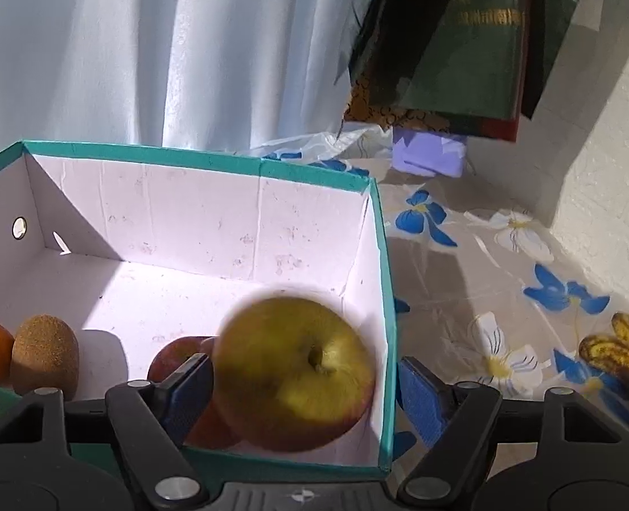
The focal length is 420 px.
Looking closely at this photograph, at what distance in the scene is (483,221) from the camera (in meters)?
0.48

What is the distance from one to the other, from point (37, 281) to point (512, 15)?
17.11 inches

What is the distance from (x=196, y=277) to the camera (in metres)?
0.34

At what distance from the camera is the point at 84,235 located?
1.081 ft

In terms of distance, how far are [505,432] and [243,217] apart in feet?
0.84

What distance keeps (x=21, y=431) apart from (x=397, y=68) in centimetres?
37.3

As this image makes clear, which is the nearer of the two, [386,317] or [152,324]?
[386,317]

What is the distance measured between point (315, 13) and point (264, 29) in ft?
0.22

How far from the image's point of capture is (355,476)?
0.11 meters

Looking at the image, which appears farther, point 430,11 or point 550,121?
point 550,121

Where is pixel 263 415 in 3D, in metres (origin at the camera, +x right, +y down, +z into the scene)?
(-0.017, 0.052, 0.132)

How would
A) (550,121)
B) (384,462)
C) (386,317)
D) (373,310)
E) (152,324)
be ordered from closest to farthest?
(384,462)
(386,317)
(373,310)
(152,324)
(550,121)

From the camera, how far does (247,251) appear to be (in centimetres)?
32.8

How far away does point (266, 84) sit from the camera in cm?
50.5

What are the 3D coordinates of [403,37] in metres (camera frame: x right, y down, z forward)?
(0.077, -0.187, 0.325)

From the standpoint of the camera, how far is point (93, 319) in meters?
0.28

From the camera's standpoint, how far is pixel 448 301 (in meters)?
0.36

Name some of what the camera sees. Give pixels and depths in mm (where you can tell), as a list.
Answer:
- large red-yellow apple (297, 370)
- teal box (386, 290): 196 mm
- kiwi (45, 361): 207 mm
- red apple (169, 355): 212 mm
